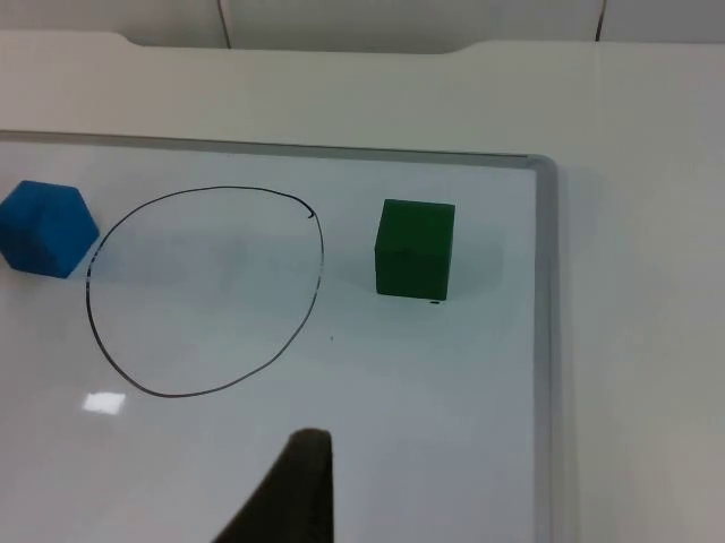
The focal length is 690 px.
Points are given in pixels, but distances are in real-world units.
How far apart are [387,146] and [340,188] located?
0.070 meters

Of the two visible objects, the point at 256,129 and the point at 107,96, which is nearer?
the point at 256,129

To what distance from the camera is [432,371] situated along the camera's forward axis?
44.6 cm

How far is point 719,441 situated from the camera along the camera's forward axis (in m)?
0.403

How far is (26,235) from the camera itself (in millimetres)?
497

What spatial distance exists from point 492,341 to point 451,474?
0.330 feet

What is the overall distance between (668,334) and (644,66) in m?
0.333

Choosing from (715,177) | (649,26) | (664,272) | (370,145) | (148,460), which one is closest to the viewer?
(148,460)

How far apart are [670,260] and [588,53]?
28.7 cm

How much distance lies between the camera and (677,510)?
0.377 metres

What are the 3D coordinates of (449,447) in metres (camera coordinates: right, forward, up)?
(0.052, 0.410, -0.093)

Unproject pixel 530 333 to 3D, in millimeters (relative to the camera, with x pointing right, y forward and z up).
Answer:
(113, 462, -28)

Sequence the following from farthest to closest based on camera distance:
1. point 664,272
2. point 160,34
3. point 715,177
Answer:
point 160,34, point 715,177, point 664,272

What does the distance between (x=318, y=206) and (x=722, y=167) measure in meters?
0.327

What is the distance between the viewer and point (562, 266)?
1.647 feet

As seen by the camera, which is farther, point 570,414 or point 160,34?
point 160,34

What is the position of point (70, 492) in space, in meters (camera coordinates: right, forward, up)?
(-0.170, 0.409, -0.119)

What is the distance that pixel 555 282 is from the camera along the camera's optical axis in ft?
1.606

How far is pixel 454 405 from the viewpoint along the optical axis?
428 millimetres

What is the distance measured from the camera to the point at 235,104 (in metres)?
0.675

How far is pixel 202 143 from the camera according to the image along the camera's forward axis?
0.632 metres

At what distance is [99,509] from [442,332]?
0.237 meters
